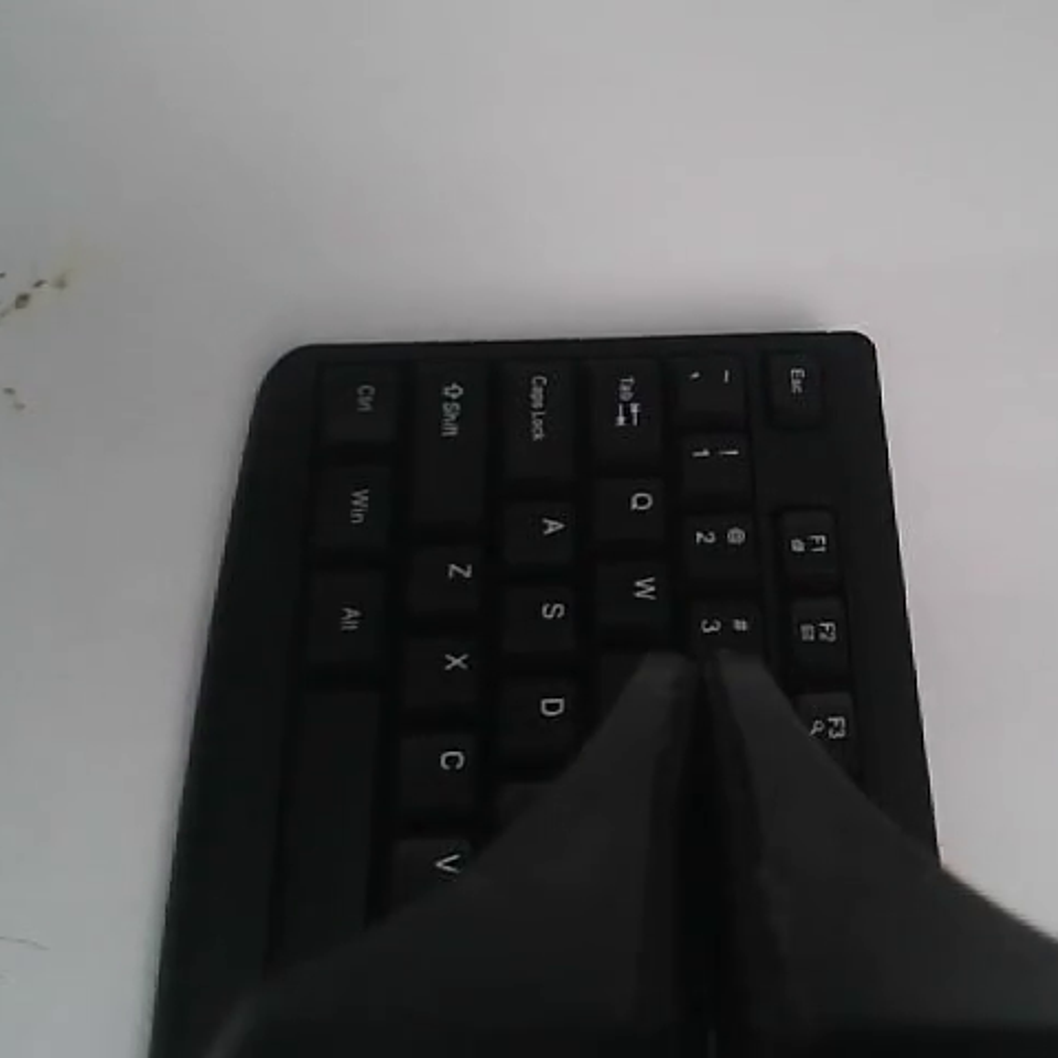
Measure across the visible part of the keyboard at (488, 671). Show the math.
True span ≈ 14.2 cm
Endpoints: (197, 708), (905, 620)
Span in pixels = √((905 − 197)² + (708 − 620)²) = 713 px
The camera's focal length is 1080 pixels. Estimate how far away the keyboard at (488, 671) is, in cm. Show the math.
Distance from the camera = focal length × true span / span in pixels = 1080 × 14.2 / 713 = 21.5 cm
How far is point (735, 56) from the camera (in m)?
0.293
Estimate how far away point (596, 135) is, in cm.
28.2
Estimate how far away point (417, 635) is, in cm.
21.6
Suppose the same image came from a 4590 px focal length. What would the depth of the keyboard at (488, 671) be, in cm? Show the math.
Distance from the camera = focal length × true span / span in pixels = 4590 × 14.2 / 713 = 91.4 cm
